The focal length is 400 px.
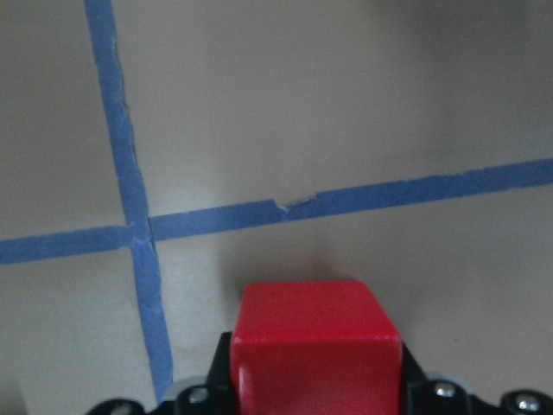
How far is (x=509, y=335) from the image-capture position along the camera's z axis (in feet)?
0.546

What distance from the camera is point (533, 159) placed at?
157 mm

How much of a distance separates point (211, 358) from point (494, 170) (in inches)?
5.42

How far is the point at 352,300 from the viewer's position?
141 mm

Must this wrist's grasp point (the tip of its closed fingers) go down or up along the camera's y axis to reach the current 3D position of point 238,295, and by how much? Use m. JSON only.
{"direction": "up", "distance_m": 0.023}

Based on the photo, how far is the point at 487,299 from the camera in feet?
0.539

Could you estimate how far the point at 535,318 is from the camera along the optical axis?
16.5 centimetres

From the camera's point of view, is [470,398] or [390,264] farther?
[390,264]

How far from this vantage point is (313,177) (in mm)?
157

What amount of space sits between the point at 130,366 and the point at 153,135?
0.316 feet

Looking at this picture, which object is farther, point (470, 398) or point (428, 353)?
point (428, 353)

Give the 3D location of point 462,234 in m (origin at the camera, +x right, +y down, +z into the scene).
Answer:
(0.073, 0.012, 0.161)

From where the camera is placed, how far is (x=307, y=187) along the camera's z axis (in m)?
0.158

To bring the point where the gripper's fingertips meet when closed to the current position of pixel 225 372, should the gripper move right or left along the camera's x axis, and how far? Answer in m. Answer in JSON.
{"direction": "left", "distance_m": 0.028}

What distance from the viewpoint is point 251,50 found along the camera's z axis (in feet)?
0.494

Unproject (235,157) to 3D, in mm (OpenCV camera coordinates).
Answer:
(-18, -18, 156)

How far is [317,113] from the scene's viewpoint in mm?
154

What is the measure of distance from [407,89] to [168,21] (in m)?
0.094

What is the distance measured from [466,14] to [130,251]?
158 mm

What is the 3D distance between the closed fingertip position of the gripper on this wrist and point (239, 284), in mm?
39

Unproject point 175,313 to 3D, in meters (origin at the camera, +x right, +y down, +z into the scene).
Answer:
(-0.044, 0.045, 0.164)

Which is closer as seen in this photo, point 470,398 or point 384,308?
point 470,398

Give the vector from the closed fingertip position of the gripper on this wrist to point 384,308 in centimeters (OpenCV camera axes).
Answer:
(3.2, -1.7, 0.5)

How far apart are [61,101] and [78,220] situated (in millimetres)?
46

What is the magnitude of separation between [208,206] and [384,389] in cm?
9.0
